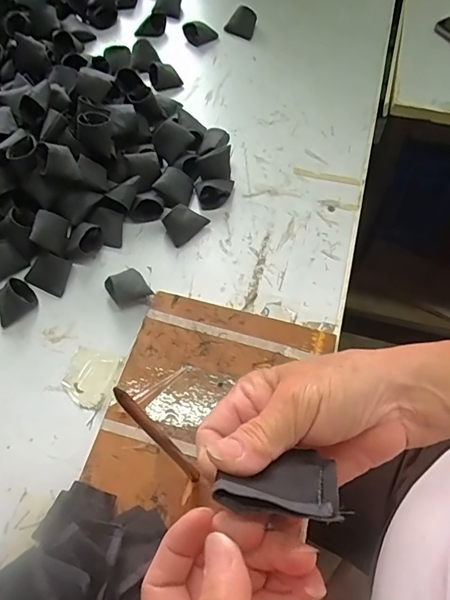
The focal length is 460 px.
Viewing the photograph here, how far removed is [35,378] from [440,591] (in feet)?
1.18

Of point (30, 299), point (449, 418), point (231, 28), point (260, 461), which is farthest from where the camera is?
point (231, 28)

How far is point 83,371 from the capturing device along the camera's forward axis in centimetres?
43.0

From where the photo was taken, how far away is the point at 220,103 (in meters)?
0.59

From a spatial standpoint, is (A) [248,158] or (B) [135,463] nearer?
(B) [135,463]

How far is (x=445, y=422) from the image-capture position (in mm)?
242

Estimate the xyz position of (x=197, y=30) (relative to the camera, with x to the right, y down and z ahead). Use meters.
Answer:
(-0.038, -0.373, 0.642)

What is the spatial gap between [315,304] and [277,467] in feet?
0.85

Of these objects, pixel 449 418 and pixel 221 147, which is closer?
pixel 449 418

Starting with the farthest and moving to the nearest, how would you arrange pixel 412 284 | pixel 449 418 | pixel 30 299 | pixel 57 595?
pixel 412 284 > pixel 30 299 > pixel 57 595 > pixel 449 418

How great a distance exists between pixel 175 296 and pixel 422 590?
0.30 metres

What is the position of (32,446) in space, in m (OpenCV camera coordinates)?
(-0.165, 0.126, 0.398)

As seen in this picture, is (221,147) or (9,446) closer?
(9,446)

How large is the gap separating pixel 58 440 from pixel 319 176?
1.284 ft

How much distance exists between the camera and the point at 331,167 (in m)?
0.54

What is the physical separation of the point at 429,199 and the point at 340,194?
1.226ft

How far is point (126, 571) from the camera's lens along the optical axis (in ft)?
1.08

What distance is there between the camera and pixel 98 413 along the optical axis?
16.12 inches

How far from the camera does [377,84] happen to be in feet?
1.96

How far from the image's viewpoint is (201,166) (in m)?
0.51

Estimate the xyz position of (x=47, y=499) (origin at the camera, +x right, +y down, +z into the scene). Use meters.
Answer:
(-0.144, 0.162, 0.376)

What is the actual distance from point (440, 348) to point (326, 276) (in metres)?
0.22

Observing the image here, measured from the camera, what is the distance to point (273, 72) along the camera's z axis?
626mm
